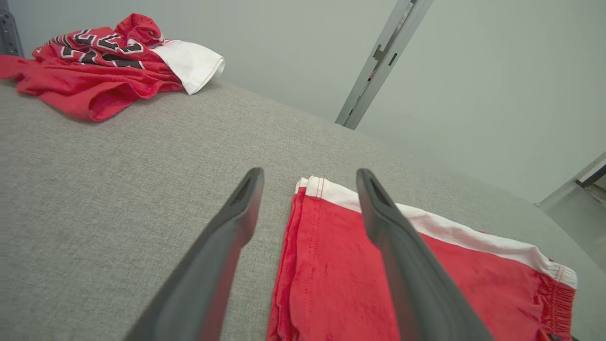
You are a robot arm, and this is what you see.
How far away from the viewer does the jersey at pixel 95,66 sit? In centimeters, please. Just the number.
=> 26.0
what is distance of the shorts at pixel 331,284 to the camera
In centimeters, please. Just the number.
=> 18.1
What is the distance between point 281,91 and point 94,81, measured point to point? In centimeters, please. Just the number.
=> 50.6
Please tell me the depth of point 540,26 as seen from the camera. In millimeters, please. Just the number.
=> 585
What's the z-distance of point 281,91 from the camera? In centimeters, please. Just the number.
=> 70.5
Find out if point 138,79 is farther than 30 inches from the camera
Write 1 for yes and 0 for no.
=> 0
